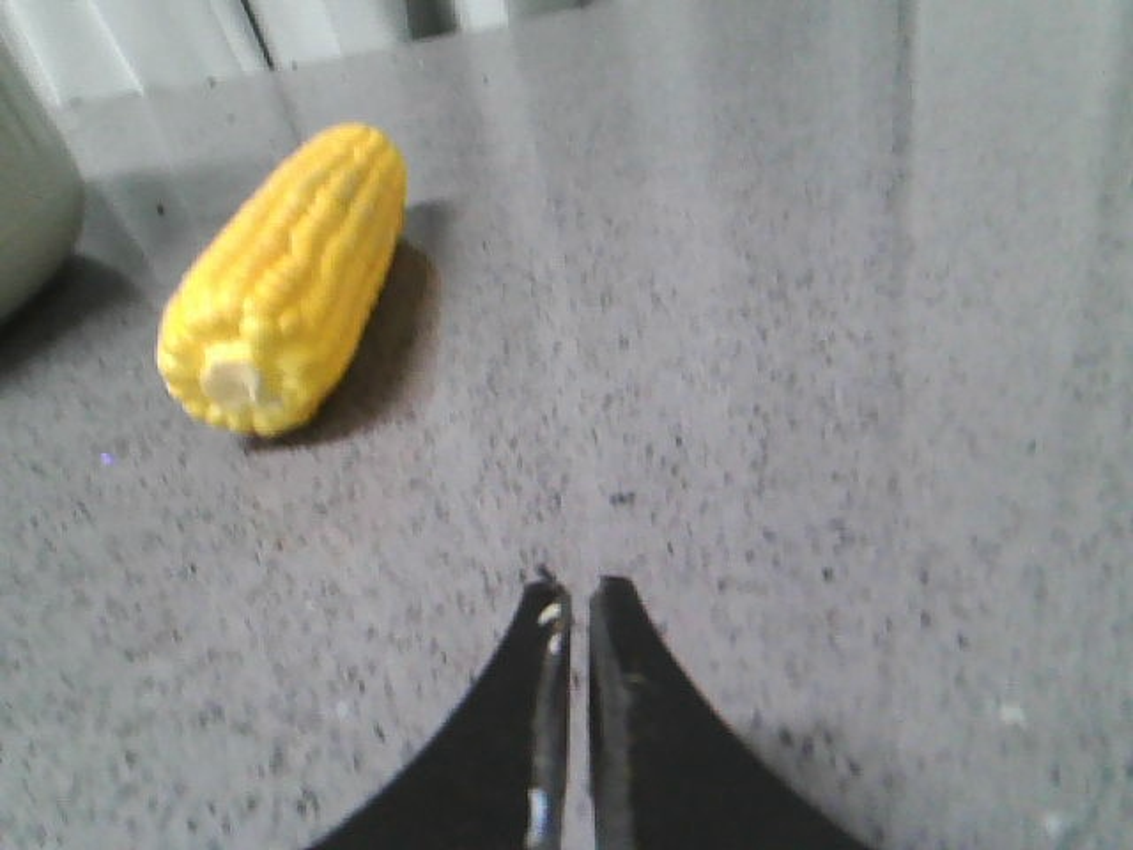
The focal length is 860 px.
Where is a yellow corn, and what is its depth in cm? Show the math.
Location: (266, 317)
Edges: (221, 230), (364, 326)
Apparent span = √((364 − 221)² + (326 − 230)²) = 172 px
Real span ≈ 4.8 cm
Distance from the camera = focal length × real span / apparent span = 860 × 4.8 / 172 = 24.0 cm
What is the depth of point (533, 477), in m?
0.21
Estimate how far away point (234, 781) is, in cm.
16.2
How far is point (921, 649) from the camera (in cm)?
15.6
